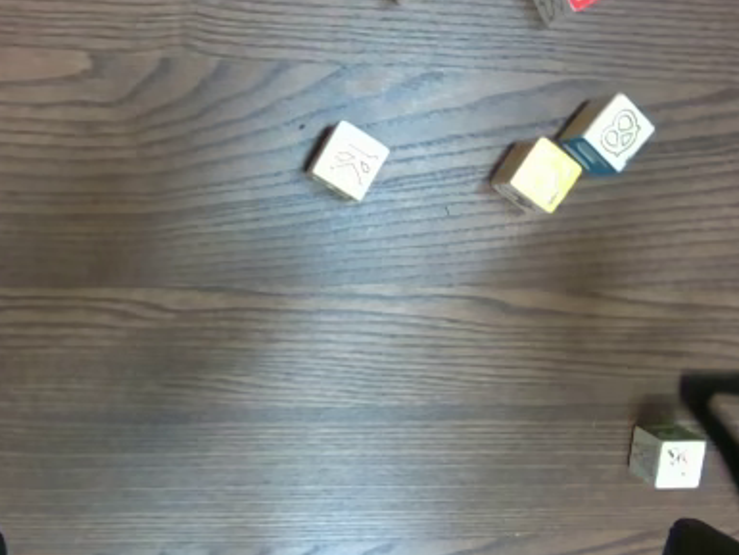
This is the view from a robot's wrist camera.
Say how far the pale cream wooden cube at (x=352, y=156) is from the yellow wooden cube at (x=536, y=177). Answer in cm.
9.9 cm
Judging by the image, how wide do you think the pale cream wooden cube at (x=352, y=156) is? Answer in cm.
3.0 cm
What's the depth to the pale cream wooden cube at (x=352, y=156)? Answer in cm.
31.4 cm
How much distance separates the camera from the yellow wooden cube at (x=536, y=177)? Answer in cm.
32.7 cm
